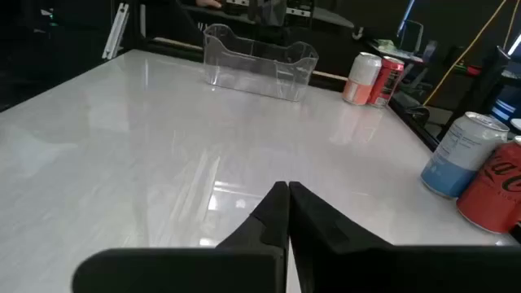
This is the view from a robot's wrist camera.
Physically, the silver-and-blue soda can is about 13 cm in length.
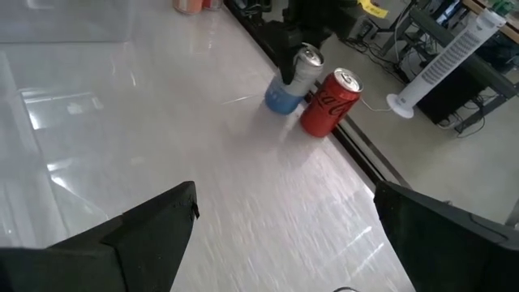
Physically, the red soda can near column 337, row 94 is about 13 cm in length.
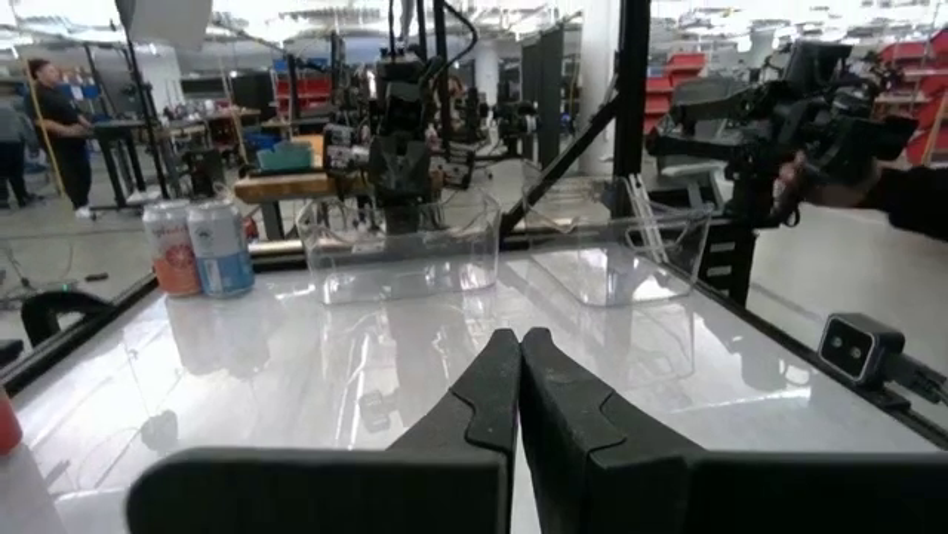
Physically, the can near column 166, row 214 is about 13 cm in length.
